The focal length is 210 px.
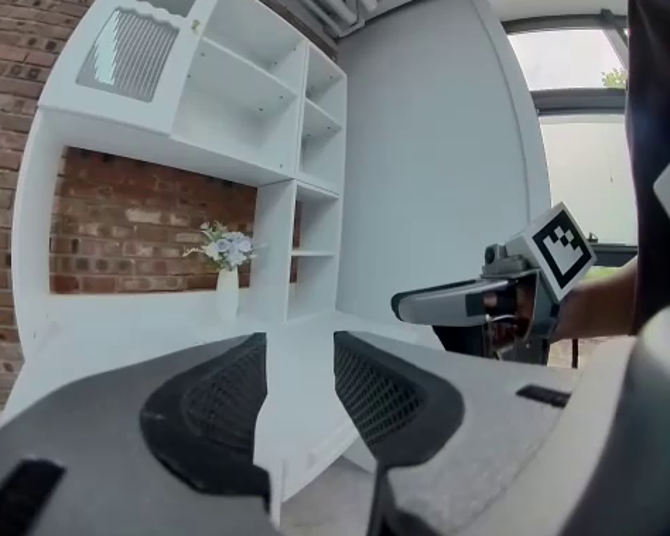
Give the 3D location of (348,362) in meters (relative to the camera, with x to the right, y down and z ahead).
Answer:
(0.007, 0.048, 0.108)

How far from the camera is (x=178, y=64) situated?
276 millimetres

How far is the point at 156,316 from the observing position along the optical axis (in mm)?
561

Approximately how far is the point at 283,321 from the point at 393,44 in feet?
5.739

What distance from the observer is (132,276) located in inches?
21.11

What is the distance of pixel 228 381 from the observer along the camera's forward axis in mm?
79

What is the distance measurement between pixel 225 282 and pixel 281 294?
0.650 feet

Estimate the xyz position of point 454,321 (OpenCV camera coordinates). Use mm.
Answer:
(106, 49, 184)

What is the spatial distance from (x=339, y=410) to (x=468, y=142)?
116.6 centimetres

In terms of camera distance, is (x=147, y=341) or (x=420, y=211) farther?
(x=420, y=211)

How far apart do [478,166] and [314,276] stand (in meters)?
0.928

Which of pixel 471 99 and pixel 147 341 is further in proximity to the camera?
pixel 471 99

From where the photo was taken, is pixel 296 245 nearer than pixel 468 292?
No

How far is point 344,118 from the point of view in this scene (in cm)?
85.7

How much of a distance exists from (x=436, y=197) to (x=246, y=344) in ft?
3.599

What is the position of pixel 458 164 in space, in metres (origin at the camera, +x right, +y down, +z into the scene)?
(0.609, -0.467, 0.898)

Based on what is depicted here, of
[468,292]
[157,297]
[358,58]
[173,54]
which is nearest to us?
[468,292]

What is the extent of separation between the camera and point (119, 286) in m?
0.505

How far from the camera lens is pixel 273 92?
1.925 feet

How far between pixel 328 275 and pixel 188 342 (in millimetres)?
613

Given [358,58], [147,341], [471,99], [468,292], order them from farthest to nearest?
[358,58]
[471,99]
[147,341]
[468,292]

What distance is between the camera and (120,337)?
40.5 centimetres

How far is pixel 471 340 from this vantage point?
0.718 ft
